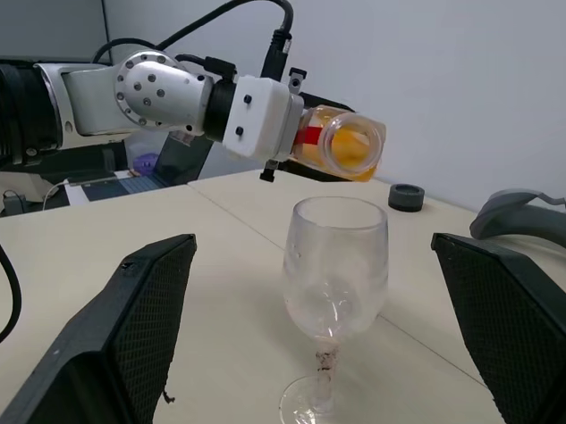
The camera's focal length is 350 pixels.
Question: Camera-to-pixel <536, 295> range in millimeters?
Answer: 65 millimeters.

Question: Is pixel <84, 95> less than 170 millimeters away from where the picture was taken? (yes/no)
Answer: No.

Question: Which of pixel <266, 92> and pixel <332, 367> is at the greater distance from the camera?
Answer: Pixel <332, 367>.

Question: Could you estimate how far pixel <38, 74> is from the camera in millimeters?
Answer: 239 millimeters.

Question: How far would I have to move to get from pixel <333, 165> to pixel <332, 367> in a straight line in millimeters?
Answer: 149 millimeters.

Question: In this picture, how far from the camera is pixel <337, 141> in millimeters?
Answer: 227 millimeters.

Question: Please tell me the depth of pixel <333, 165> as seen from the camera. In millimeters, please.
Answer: 235 millimeters.

